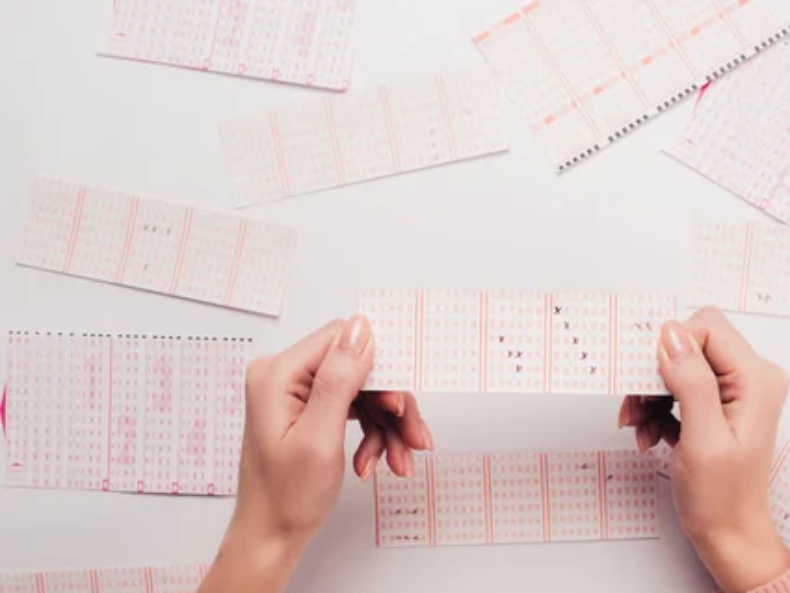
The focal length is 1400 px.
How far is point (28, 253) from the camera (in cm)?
95.5
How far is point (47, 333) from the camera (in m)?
0.954
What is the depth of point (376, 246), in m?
0.954
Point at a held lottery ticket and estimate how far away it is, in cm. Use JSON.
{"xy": [517, 342], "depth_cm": 85.5}
